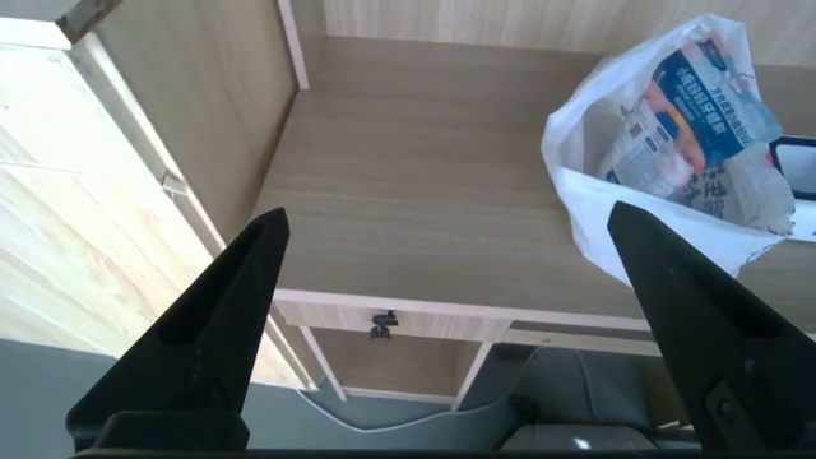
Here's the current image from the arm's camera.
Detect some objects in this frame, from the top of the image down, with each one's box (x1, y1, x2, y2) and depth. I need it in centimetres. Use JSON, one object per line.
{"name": "wooden cabinet", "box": [0, 0, 816, 408], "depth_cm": 57.6}
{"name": "white plastic bag", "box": [541, 14, 793, 284], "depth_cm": 53.5}

